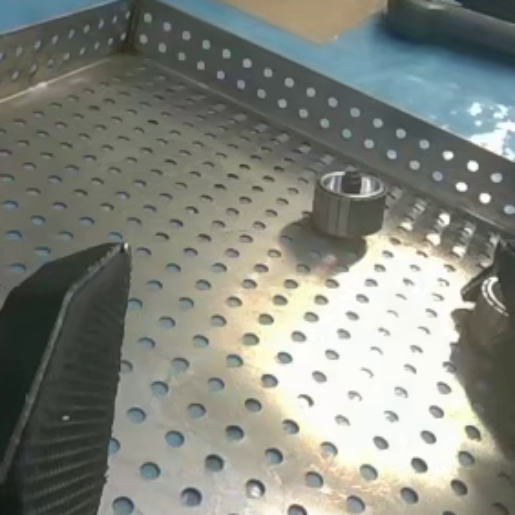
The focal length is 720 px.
the roller - width	3.5 centimetres
camera range to the roller	34.4 centimetres
